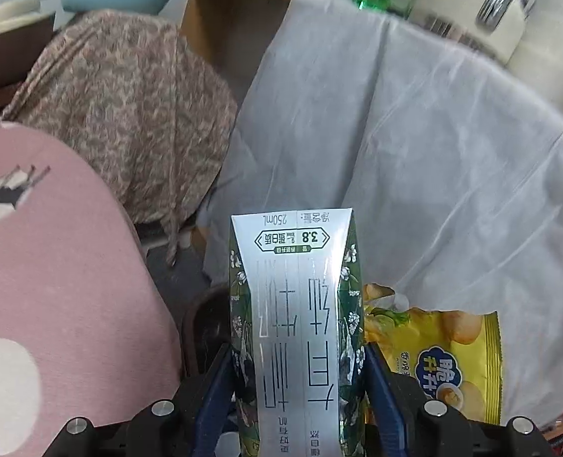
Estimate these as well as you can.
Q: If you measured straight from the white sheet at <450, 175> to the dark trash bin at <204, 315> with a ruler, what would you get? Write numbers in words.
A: three hundred forty-eight millimetres
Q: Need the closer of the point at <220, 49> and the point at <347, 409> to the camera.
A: the point at <347, 409>
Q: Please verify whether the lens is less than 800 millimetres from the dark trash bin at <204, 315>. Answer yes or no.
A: yes
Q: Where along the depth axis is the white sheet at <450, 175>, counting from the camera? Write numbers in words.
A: three hundred nine millimetres
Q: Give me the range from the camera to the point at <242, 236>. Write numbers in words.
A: one hundred twenty-three millimetres
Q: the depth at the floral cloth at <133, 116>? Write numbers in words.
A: six hundred six millimetres
